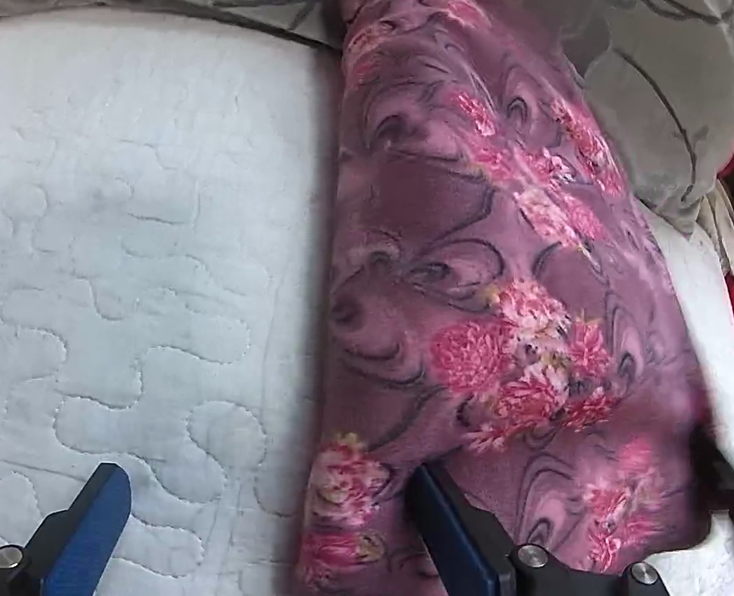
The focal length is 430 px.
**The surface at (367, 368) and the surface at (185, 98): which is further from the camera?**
surface at (185, 98)

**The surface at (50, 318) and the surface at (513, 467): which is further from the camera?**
surface at (513, 467)

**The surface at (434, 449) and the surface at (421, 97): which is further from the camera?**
surface at (421, 97)

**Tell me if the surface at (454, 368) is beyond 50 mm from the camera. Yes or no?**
Yes.

